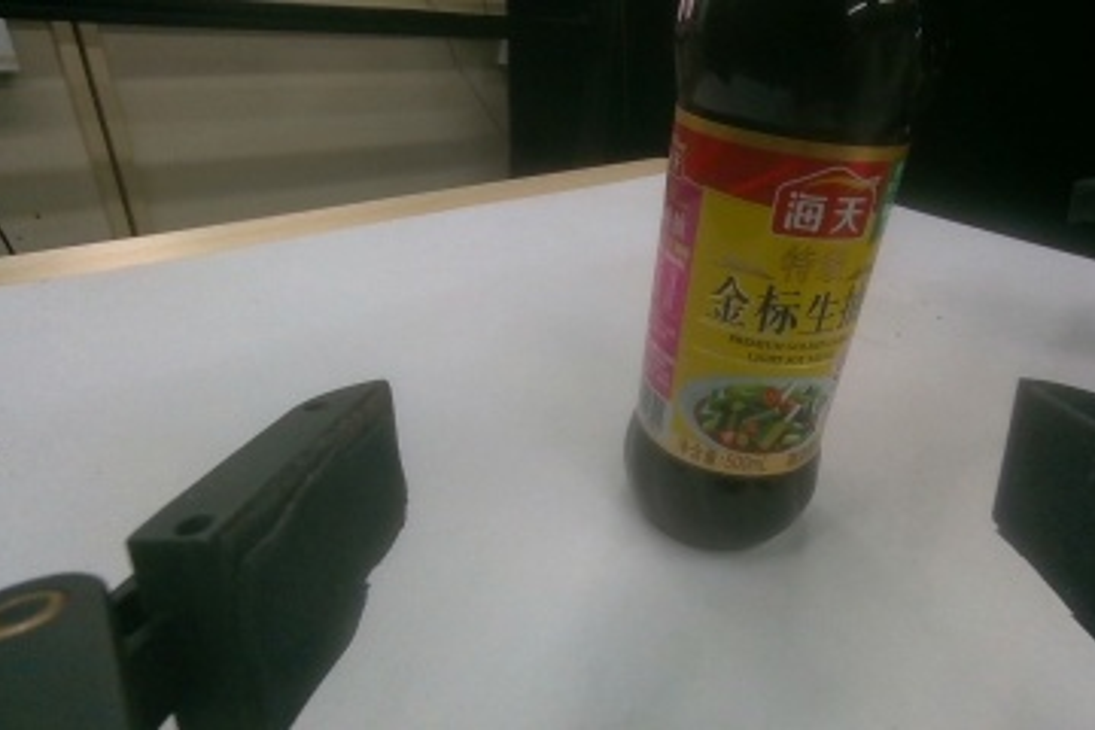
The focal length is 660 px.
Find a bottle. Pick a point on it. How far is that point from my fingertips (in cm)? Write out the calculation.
Where the fingertips would meet: pixel (689, 409), depth ≈ 11.4 cm
Bottle: pixel (758, 287), depth ≈ 16.8 cm
Ahead = object depth - fingertip depth = 16.8 - 11.4 = 5.4 cm
Right of the fingertips ≈ 2.2 cm
Down from the fingertips ≈ -2.7 cm
Total distance = √(ahead² + right² + down²) = √(5.4² + 2.2² + (-2.7)²) = 6.4 cm
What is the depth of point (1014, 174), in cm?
60.2
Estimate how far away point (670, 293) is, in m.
0.183
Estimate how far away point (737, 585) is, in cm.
21.2
